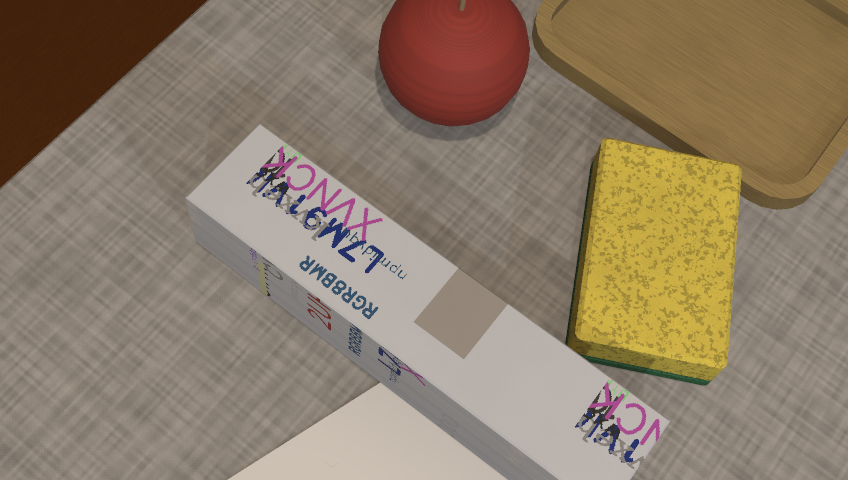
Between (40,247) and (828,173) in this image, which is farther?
(828,173)

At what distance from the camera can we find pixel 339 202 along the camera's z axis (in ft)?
1.501

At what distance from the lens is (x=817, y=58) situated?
55.9 centimetres

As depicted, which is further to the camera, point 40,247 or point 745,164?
point 745,164

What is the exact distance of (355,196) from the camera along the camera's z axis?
0.459m

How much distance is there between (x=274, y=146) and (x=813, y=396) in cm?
25.4

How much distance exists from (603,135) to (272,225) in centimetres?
17.3

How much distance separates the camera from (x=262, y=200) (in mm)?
455

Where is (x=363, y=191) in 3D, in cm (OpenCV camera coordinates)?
(-2.7, -2.2, 51.0)

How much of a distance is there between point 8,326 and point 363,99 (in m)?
0.188

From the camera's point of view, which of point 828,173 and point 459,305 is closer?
point 459,305

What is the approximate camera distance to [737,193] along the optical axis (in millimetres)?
496

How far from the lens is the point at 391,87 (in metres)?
0.501

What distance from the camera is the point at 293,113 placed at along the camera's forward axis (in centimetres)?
52.5

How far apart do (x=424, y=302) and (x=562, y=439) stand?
2.94 inches

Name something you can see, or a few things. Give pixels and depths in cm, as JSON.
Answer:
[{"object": "box", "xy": [417, 319], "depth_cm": 43.8}]

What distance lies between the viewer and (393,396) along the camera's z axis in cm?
46.9

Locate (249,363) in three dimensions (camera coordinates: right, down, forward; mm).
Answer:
(-73, 52, 472)
